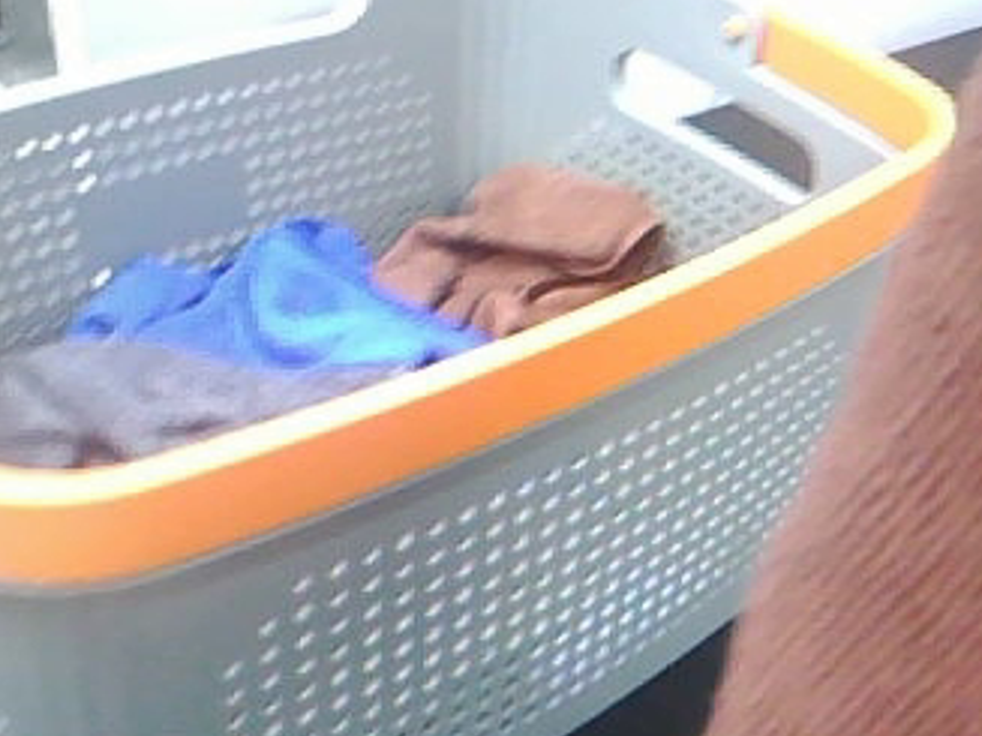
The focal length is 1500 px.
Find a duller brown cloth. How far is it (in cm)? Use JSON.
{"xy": [533, 235], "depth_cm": 61.7}
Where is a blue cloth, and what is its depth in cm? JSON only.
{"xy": [262, 298], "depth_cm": 57.0}
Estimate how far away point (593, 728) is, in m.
0.525
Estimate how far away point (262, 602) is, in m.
0.372
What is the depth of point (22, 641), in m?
0.350
